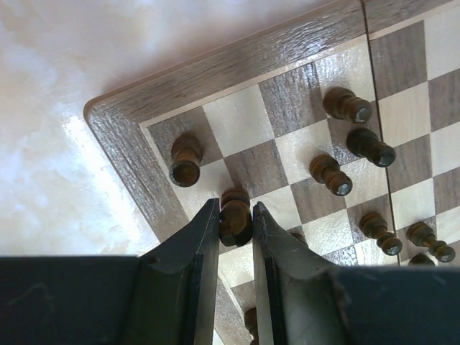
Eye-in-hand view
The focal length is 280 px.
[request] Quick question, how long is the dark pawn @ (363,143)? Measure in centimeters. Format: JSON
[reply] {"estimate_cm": 2.8}
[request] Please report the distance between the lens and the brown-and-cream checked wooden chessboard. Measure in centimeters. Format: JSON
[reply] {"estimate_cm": 14.1}
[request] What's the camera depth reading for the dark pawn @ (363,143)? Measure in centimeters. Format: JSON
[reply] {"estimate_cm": 14.4}
